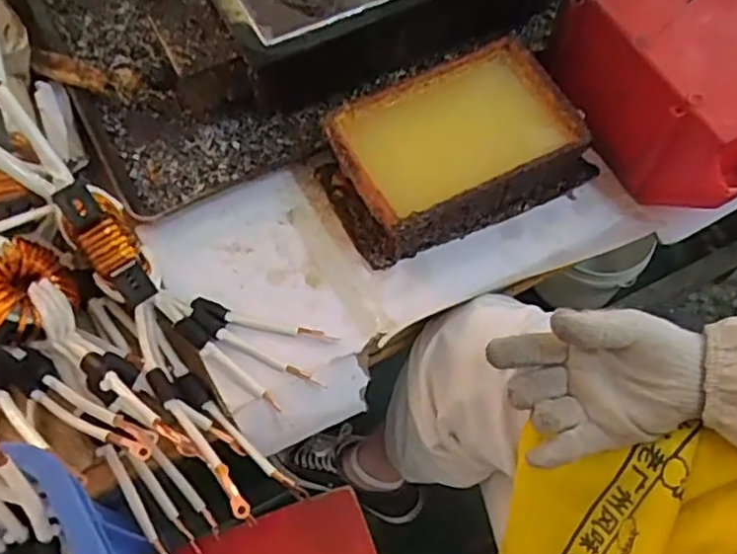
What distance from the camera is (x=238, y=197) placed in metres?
0.626

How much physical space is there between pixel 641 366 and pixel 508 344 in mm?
93

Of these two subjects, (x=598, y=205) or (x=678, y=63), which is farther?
(x=598, y=205)

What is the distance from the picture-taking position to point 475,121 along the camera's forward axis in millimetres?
624

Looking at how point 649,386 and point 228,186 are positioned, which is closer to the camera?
point 649,386

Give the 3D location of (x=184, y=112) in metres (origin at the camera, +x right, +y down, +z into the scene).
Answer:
(-0.180, -0.159, 0.680)

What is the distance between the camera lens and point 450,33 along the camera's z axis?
679 mm

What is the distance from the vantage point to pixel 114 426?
505mm

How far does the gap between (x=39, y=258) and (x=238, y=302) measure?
16.2 centimetres

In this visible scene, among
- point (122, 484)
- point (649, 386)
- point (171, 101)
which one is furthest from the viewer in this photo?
point (171, 101)

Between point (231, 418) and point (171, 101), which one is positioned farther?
point (171, 101)

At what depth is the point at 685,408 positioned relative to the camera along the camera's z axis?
46.0 cm

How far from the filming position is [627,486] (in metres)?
0.474

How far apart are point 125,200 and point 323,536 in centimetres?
33.9

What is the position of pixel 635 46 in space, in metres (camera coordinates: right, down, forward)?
(0.226, -0.193, 0.584)

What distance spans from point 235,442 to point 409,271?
0.684 feet

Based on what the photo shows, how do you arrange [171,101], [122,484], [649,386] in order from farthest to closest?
[171,101], [122,484], [649,386]

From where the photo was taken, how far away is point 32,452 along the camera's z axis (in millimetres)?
413

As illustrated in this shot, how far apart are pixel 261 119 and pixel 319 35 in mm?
99

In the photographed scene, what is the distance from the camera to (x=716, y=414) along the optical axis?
45.4 cm

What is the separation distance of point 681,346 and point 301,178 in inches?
14.11

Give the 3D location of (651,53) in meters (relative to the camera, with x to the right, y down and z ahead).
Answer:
(0.236, -0.184, 0.575)

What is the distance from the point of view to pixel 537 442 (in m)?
0.460
